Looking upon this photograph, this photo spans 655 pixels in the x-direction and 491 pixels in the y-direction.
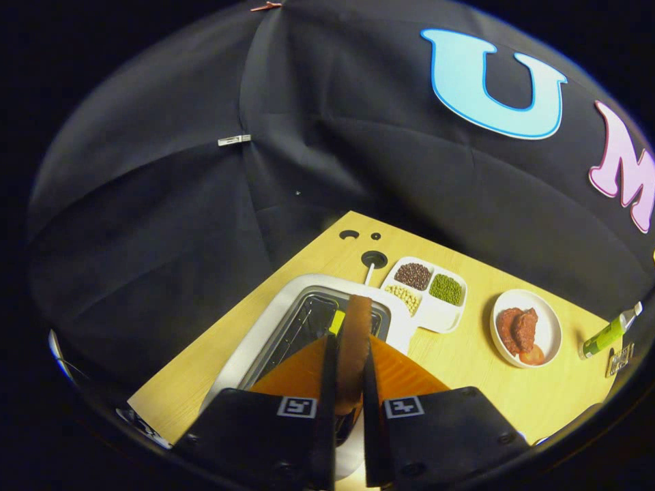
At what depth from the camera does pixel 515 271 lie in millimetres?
430

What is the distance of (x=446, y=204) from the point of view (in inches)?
18.28

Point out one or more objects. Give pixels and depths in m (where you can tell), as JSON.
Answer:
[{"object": "bread slice", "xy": [356, 341]}, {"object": "desk", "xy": [455, 354], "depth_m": 0.269}, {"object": "toaster", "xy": [264, 327], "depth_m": 0.158}]

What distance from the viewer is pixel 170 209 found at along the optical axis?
0.51 metres

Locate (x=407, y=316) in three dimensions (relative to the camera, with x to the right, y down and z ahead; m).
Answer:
(0.064, 0.065, 0.163)

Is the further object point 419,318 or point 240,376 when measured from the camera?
point 419,318

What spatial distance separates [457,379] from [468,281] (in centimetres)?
24.2

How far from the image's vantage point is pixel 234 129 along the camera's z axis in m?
0.55

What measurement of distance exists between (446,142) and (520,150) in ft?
0.54

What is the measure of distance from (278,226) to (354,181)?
370mm

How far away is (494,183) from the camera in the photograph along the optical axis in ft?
1.19

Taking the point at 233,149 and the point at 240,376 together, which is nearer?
the point at 240,376

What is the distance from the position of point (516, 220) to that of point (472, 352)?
1.140ft

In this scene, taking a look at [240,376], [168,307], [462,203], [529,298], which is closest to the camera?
[240,376]

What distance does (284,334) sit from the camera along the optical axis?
6.28 inches

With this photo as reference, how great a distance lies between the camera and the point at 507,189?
0.35 m

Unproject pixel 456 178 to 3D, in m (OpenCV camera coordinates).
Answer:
(0.277, -0.175, 0.413)

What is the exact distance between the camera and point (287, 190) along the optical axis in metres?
0.73
